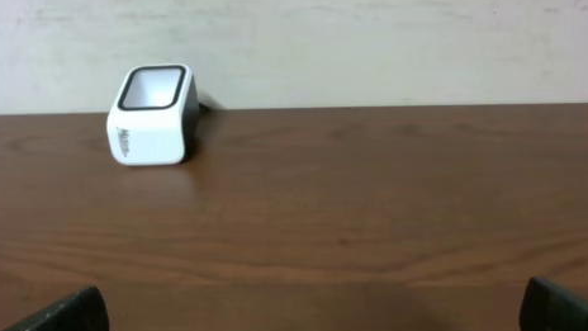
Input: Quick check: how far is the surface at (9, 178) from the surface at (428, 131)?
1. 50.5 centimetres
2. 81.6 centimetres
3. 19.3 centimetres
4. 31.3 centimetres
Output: 1. 50.5 centimetres
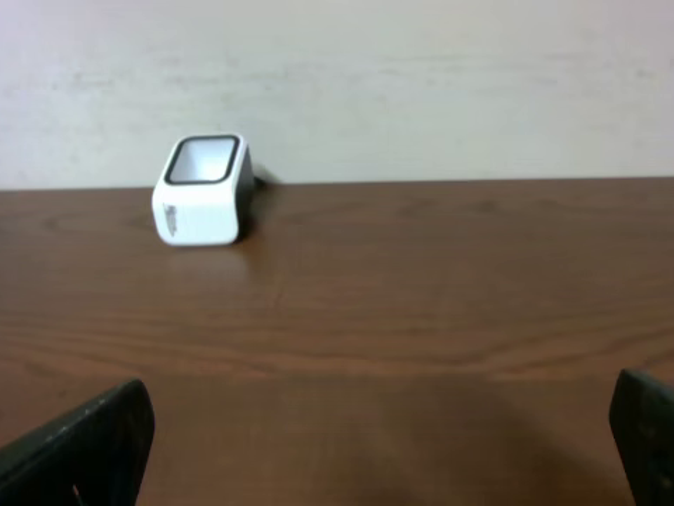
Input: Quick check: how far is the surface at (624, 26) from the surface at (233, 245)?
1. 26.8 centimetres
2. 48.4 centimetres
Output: 2. 48.4 centimetres
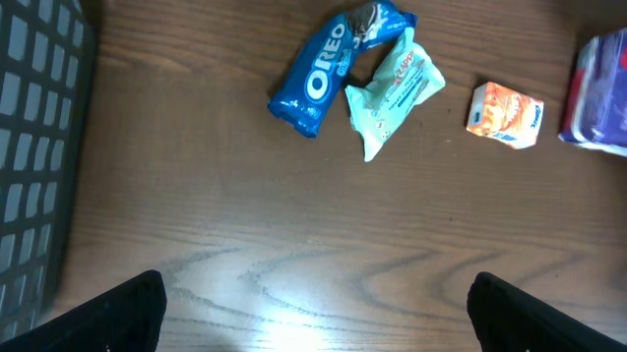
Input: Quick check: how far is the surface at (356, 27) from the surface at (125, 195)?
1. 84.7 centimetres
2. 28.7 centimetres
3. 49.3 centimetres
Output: 2. 28.7 centimetres
